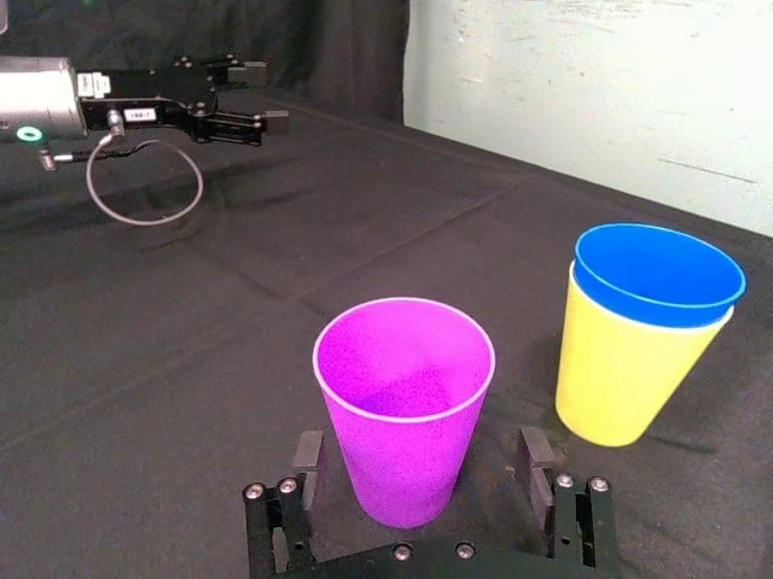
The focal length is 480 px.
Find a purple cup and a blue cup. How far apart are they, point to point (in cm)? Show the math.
Purple cup: pixel (404, 364), depth ≈ 21.0 cm
Blue cup: pixel (658, 276), depth ≈ 22.2 cm
Gap in the image plane ≈ 12.6 cm
Depth gap = 22.2 − 21.0 = 1.2 cm
Total distance = √(gap in the image plane² + depth gap²) = √(12.6² + 1.2²) = 12.7 cm
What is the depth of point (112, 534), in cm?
19.7
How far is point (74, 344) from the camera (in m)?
0.29
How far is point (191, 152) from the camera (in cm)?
57.8
